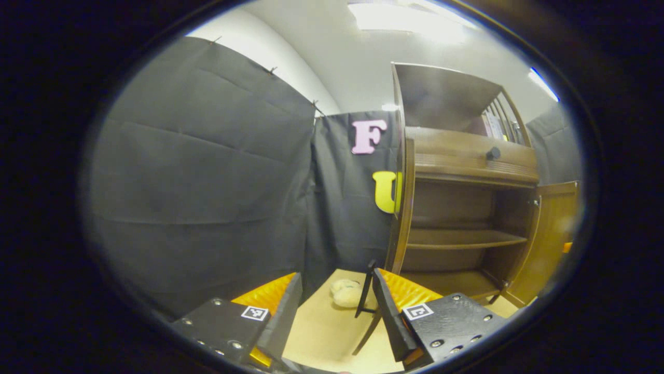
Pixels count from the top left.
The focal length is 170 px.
The distance from the camera to point (416, 299) is 7 centimetres.
Point (281, 292) has a depth from the camera of 9 centimetres.
The distance of point (281, 292) from point (416, 299) is about 9 centimetres.
